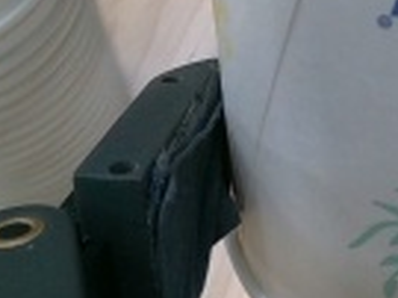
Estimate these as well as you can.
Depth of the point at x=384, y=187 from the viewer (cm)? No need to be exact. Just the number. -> 7
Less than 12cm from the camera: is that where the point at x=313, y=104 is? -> yes
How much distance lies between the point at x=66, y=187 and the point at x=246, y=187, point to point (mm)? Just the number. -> 140
